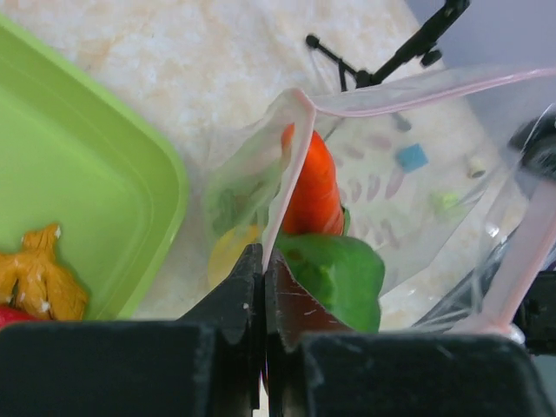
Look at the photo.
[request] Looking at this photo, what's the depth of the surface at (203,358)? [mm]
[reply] 33
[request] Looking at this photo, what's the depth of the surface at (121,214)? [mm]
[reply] 358
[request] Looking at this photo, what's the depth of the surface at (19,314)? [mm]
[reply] 271
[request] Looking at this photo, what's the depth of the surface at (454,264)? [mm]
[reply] 537
